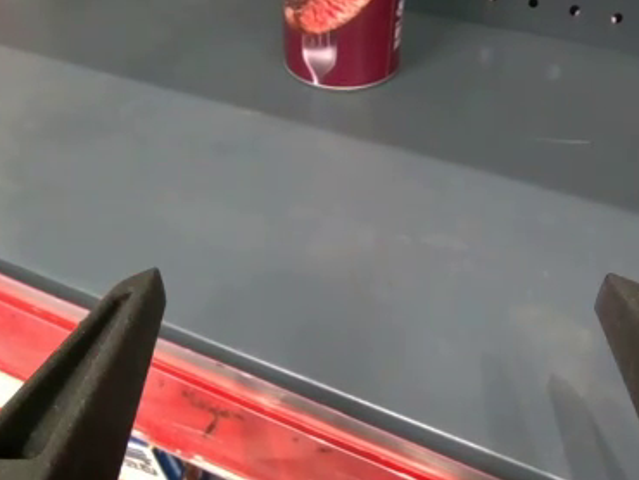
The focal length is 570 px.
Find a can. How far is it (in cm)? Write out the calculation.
Location: (344, 40)
Endpoints: (284, 43), (399, 43)
Size in pixels = 399 - 284 = 115 px
Actual size: about 5.6 cm
Depth = focal length * actual size / size in pixels = 570 * 5.6 / 115 = 27.8 cm
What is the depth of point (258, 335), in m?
0.179
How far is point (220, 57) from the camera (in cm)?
28.2
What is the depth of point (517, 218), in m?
0.209
